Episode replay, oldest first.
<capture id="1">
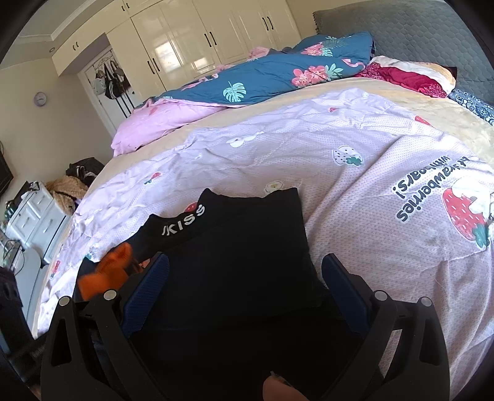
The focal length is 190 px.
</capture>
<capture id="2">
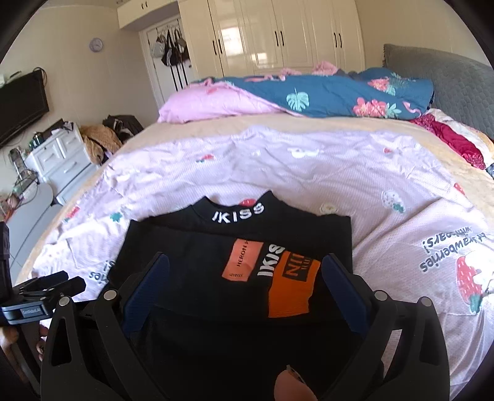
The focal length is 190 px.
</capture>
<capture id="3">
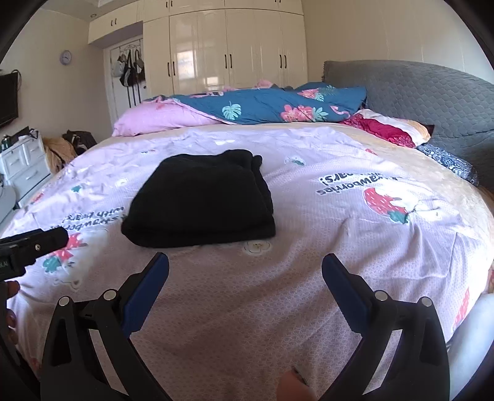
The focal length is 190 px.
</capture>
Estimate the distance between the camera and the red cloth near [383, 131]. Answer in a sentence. I'd say 766 mm.
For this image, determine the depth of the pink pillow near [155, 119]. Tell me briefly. Roughly 1055 mm from the viewpoint.
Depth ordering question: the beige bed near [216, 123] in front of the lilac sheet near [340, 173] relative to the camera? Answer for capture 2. No
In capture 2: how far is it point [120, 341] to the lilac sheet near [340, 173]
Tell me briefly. 444 mm or so.
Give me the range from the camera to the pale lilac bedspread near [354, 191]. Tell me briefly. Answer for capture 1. Roughly 232 mm from the viewpoint.
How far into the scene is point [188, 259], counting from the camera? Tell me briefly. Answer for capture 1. About 247 mm from the camera.
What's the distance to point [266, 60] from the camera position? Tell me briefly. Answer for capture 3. Approximately 2145 mm.
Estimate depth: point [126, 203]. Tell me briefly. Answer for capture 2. Around 420 mm.
